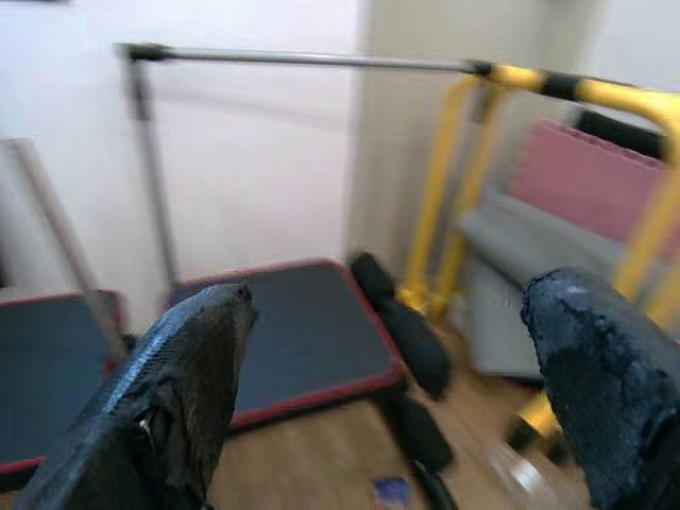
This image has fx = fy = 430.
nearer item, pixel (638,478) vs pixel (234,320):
pixel (638,478)
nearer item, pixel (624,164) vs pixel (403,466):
pixel (403,466)
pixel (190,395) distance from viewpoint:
2.8 inches
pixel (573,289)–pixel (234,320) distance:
2.7 inches
